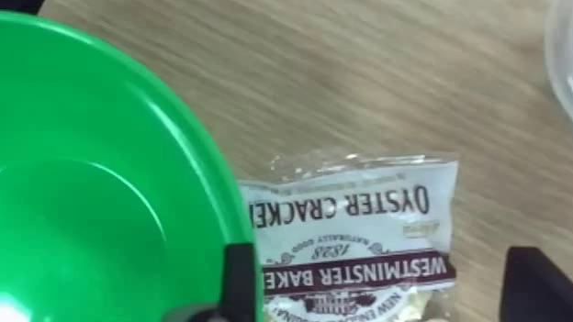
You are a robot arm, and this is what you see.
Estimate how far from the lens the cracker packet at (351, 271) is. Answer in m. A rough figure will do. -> 0.24 metres.
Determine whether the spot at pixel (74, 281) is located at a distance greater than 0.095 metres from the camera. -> Yes.
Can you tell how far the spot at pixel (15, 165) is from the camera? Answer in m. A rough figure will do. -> 0.23 metres.
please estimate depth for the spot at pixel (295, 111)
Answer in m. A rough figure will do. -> 0.25 metres.
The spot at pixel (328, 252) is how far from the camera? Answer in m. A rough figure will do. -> 0.24 metres.
